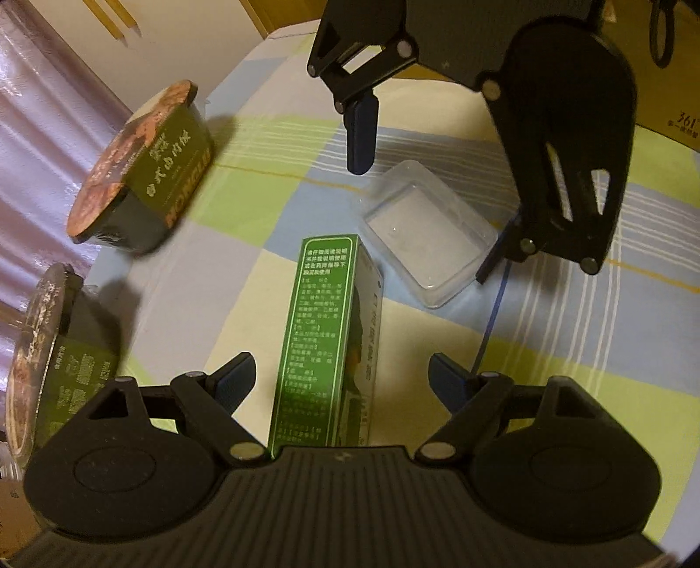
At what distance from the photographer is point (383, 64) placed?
4.62 inches

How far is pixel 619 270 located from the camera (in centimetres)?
14.6

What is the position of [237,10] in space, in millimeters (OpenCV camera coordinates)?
(-196, -496, 429)

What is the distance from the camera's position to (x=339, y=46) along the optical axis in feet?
0.42

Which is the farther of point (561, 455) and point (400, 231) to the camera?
point (400, 231)

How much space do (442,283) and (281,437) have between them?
123mm

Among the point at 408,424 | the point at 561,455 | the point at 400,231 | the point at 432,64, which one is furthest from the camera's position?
the point at 400,231

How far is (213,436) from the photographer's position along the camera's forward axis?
0.210 ft

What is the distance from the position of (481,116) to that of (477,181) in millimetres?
74

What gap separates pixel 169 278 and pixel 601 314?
33.5 centimetres

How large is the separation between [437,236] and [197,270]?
7.80 inches

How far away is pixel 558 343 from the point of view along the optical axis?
0.15 metres

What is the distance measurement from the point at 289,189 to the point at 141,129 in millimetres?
171

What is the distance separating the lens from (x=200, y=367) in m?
0.22

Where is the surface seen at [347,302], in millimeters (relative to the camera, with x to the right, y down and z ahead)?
(2, 11, 142)

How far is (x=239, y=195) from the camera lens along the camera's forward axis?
0.28m

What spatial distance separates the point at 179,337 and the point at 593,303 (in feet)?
0.97

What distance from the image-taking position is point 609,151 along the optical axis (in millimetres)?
68

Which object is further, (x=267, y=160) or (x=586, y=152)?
(x=267, y=160)

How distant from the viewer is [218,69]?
606mm

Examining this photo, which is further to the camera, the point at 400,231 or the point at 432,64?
the point at 400,231

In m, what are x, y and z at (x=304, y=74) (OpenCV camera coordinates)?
(-0.048, -0.254, 0.351)

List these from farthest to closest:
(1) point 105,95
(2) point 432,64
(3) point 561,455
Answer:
(1) point 105,95 → (2) point 432,64 → (3) point 561,455
